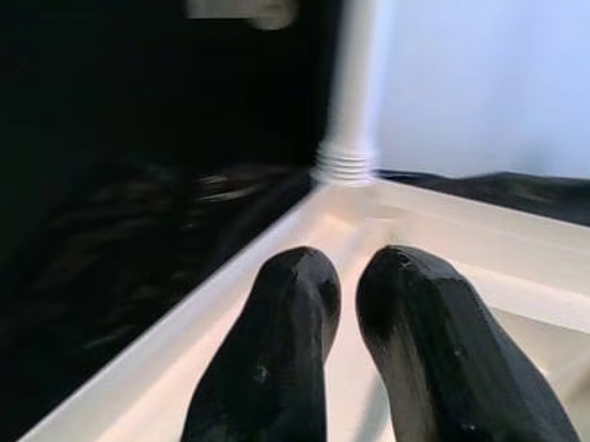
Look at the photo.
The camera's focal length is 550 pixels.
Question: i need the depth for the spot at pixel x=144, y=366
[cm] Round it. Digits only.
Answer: 26

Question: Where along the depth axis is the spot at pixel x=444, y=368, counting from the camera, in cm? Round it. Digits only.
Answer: 6

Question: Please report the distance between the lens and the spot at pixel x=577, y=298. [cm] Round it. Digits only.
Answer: 40

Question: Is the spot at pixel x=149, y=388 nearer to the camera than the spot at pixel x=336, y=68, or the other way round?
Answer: spot at pixel x=149, y=388

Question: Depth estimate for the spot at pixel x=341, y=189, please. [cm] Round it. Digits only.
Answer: 49

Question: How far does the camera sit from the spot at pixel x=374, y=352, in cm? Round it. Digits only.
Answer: 9

